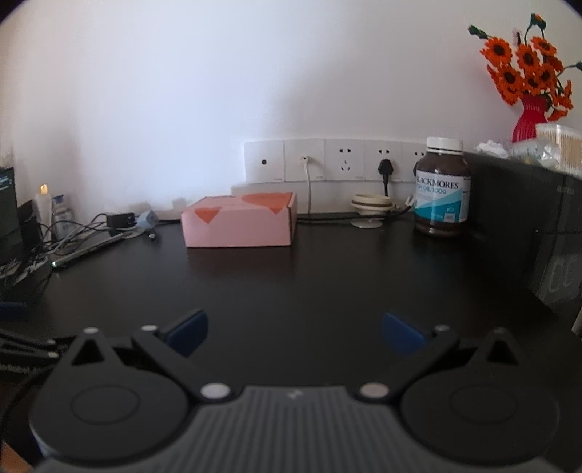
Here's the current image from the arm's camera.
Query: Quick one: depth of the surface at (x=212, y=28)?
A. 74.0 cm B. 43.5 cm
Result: B
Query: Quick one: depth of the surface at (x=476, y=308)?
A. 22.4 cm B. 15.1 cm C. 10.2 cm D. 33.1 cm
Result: A
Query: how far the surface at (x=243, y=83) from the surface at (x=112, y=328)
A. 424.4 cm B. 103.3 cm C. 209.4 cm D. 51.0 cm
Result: D
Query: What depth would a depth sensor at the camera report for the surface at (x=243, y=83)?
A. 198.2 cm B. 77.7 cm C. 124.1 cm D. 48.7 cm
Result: D
